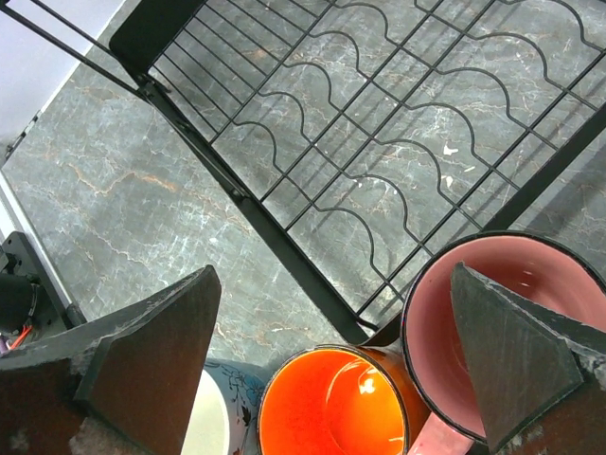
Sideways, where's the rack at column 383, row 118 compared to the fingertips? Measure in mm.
Maybe 39 mm right.
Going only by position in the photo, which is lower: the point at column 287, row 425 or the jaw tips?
The point at column 287, row 425 is lower in the photo.
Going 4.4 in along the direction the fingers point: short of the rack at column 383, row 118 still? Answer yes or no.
yes
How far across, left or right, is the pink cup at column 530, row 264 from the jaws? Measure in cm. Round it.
Best guess: 9 cm right.
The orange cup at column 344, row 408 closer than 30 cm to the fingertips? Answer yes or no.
yes
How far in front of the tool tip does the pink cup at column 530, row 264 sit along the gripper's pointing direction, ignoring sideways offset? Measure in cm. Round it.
About 2 cm, forward only.
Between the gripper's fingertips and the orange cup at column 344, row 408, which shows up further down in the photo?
The orange cup at column 344, row 408 is further down in the photo.
